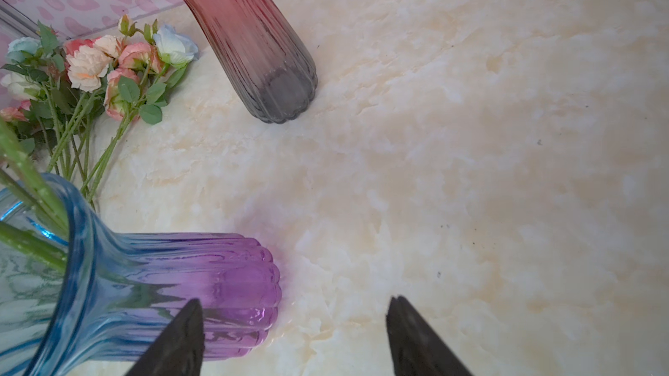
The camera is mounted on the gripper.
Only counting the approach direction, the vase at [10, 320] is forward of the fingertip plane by 1.3 inches.
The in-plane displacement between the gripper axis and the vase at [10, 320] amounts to 5.7 inches to the left and 2.0 inches down.
